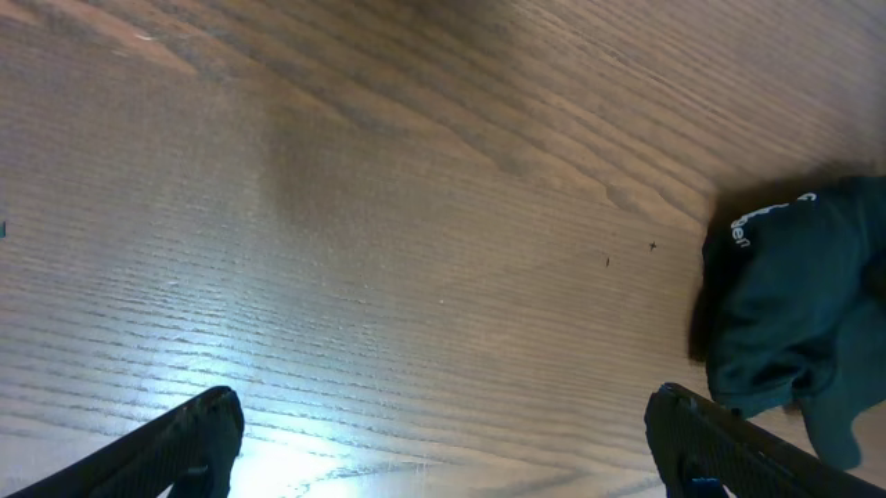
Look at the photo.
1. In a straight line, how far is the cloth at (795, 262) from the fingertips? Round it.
12 in
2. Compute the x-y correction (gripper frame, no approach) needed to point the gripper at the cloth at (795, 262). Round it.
9 in to the right, 3 in down
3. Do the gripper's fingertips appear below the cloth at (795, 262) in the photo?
yes
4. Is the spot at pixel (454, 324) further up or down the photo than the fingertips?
up
